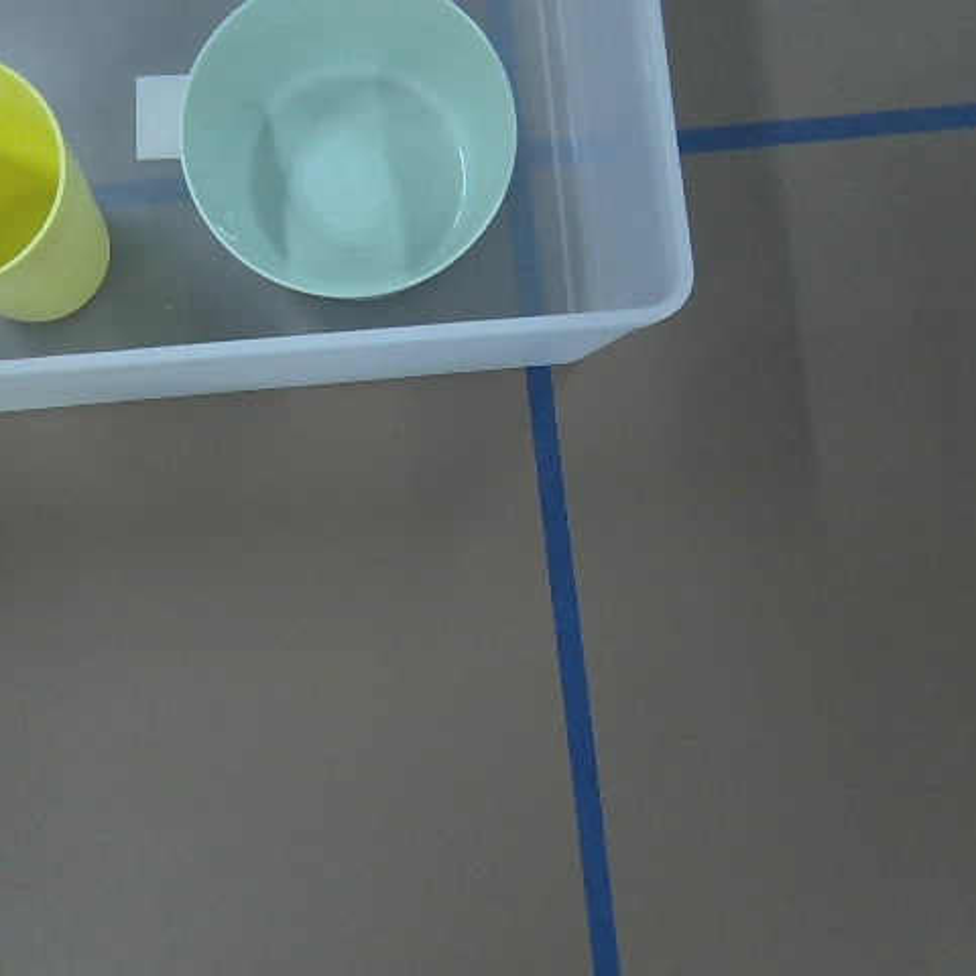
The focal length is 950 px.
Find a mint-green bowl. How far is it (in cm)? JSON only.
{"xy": [350, 123], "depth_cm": 38.0}
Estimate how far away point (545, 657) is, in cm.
36.8
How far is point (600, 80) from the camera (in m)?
0.34
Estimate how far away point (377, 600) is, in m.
0.37
